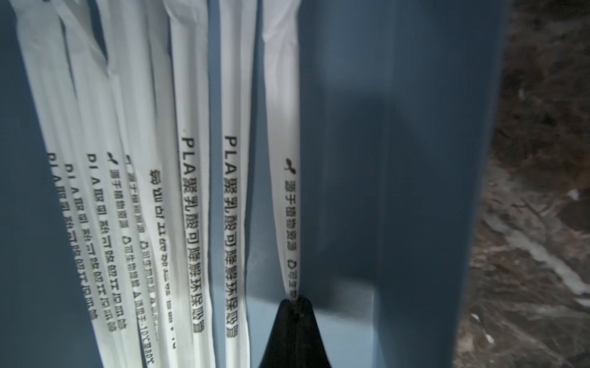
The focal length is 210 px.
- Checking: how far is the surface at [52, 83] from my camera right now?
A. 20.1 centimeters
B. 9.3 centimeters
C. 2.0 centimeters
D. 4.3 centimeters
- B. 9.3 centimeters
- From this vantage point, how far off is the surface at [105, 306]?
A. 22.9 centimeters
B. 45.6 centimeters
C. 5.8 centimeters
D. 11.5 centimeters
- D. 11.5 centimeters
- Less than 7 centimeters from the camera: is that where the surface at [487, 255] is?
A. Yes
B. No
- B. No
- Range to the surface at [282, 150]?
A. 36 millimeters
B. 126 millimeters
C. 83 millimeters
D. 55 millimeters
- C. 83 millimeters
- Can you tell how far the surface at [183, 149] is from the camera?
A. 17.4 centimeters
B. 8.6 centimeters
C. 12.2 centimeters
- B. 8.6 centimeters
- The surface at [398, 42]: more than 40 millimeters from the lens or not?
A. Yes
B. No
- A. Yes
